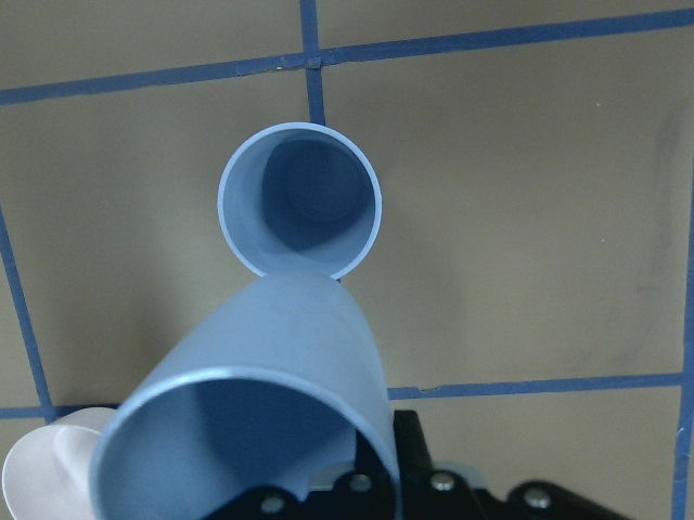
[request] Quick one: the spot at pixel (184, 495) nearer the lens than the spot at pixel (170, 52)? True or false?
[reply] True.
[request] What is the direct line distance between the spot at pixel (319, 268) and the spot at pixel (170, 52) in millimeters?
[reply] 185
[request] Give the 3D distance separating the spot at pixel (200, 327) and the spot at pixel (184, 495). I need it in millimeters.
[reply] 59
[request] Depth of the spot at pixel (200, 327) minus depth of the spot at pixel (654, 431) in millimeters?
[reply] -208
